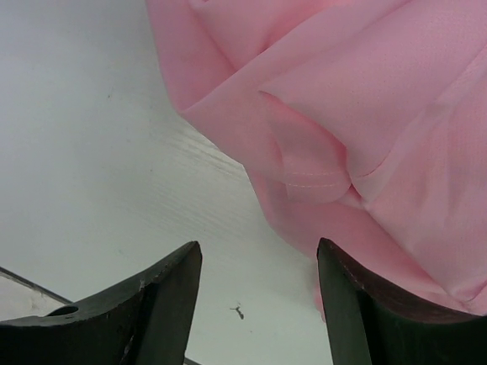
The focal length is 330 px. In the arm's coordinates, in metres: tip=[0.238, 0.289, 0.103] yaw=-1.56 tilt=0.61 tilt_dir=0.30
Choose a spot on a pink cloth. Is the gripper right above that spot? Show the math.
Pink cloth: pixel (378, 109)
Where the gripper would land: (285, 202)
Offset right in the image: about 0.048 m
Offset up in the image: about 0.058 m
Image right, in the arm's axes = (cos(yaw), sin(yaw)) = (cos(-1.56), sin(-1.56)) = (0.011, -1.000)
Image up, in the arm's axes = (-sin(yaw), cos(yaw)) = (1.000, 0.011)
Move = offset right * image right + offset up * image up = 0.048 * (0.011, -1.000) + 0.058 * (1.000, 0.011) = (0.059, -0.047) m
Target = tip + move = (0.238, 0.289) + (0.059, -0.047) = (0.297, 0.242) m
Length of the move = sqrt(0.059^2 + (-0.047)^2) = 0.075 m
Lined up (within 0.02 m)? 0.075 >= 0.02, so no
